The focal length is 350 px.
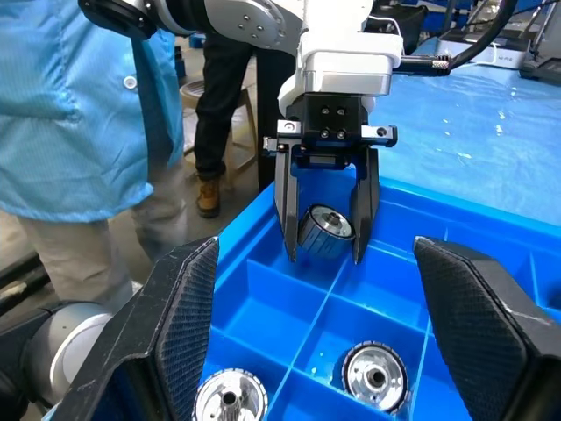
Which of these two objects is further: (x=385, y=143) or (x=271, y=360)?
(x=385, y=143)

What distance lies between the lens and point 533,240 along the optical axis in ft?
0.72

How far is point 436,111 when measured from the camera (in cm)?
54.6

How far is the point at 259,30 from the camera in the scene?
0.900 ft

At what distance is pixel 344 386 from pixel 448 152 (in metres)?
0.36

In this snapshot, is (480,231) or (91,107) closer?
(480,231)

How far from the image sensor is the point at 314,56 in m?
0.18

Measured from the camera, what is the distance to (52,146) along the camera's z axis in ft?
1.49

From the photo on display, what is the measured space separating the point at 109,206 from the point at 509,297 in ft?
1.86

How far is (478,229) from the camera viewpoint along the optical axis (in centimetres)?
23.1

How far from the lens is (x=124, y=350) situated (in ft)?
0.20

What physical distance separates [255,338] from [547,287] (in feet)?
0.63

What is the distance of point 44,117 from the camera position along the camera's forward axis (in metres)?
0.43

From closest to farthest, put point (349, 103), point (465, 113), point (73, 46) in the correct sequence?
point (349, 103) → point (73, 46) → point (465, 113)

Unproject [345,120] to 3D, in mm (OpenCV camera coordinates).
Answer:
(44, -57, 213)

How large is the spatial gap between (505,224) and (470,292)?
0.602ft

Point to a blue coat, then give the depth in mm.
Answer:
(79, 105), 435 mm

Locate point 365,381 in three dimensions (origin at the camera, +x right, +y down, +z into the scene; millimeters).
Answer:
(45, 84, 171)
